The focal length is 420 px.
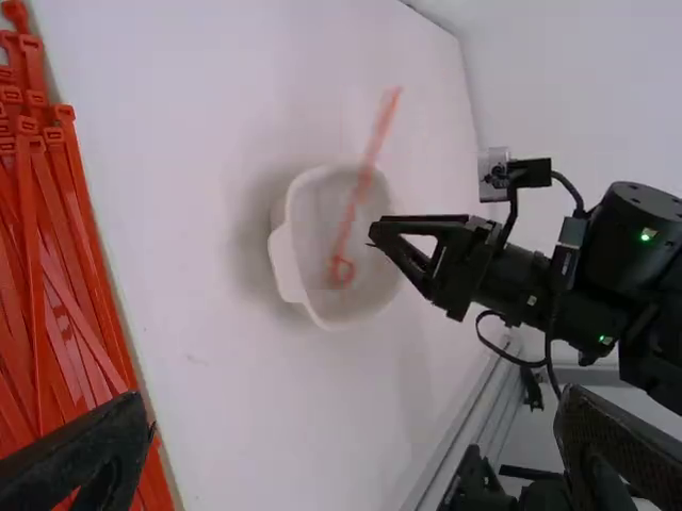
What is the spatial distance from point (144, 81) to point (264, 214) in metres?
0.134

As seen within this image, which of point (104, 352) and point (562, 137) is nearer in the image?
point (104, 352)

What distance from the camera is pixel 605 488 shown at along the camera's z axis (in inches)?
3.16

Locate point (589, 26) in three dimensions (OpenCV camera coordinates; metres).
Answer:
(0.461, -0.450, 0.792)

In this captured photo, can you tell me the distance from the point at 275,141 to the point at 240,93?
0.051 metres

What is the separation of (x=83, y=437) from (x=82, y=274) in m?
0.187

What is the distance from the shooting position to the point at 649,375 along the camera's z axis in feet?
0.919

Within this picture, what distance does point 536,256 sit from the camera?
1.057ft

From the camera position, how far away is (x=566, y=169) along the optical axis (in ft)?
2.857

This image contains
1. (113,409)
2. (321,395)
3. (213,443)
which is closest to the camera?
(113,409)

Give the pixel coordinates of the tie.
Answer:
[347, 226]

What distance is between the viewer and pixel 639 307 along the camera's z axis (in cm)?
28.2

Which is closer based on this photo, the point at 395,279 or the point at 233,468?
the point at 233,468

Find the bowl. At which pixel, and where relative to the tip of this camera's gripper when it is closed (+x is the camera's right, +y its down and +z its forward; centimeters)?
(287,241), offset (-4.9, -4.9, 22.7)

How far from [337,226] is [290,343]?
13.8cm

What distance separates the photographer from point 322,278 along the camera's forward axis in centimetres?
41.4

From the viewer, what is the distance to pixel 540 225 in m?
0.924

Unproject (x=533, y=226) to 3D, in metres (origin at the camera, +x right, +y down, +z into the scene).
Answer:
(0.412, -0.075, 0.933)

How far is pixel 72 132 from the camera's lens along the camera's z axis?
22.5cm
